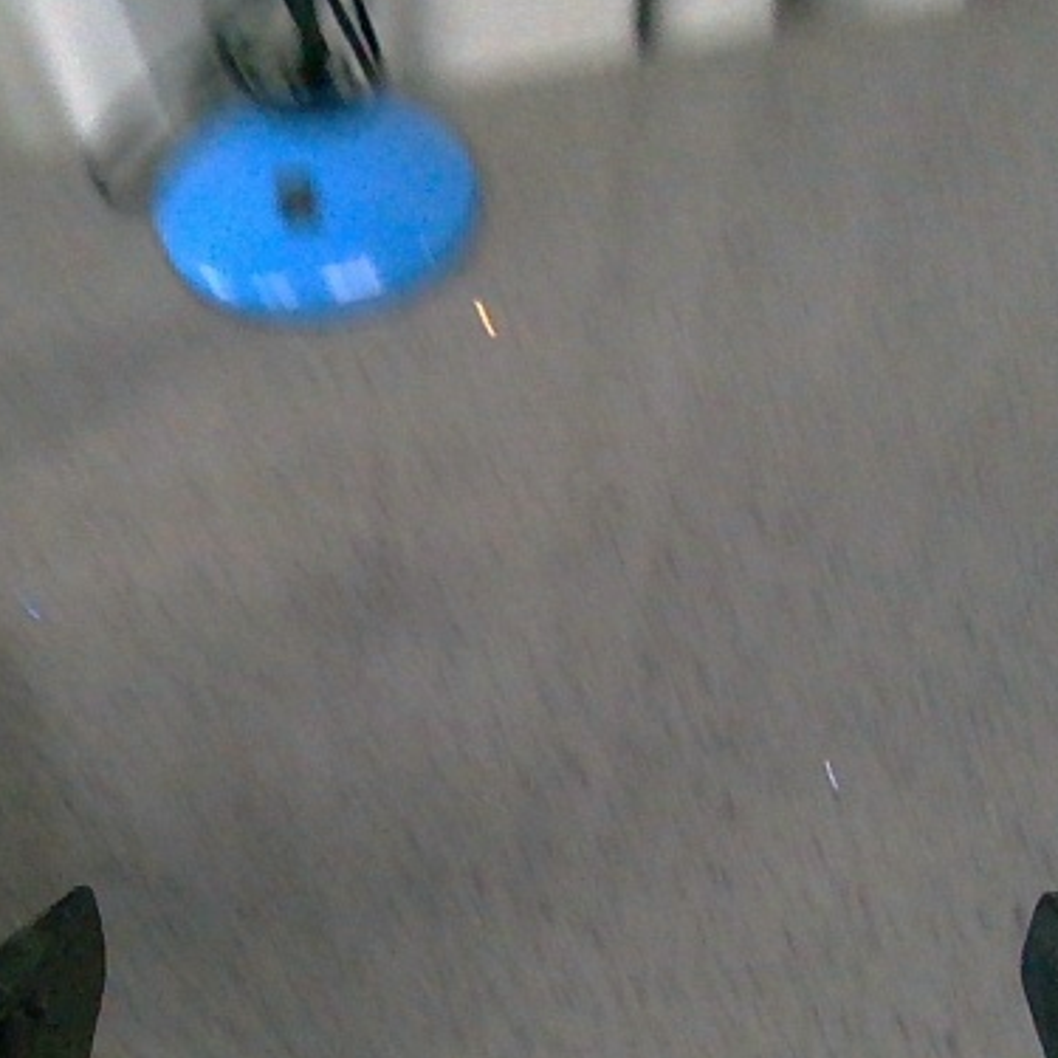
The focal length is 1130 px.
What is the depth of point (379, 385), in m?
0.430
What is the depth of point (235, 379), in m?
0.436
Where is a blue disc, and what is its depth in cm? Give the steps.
Location: (297, 215)
Edges: (156, 223), (474, 199)
Size in the image = √((474 - 156)² + (223 - 199)²) = 319 px
True size ≈ 13.4 cm
Depth = focal length · true size / size in the image = 1130 · 13.4 / 319 = 47.5 cm
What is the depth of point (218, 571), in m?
0.390
